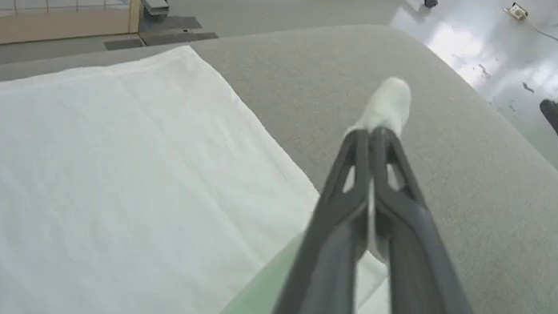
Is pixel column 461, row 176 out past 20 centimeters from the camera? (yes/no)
Yes.

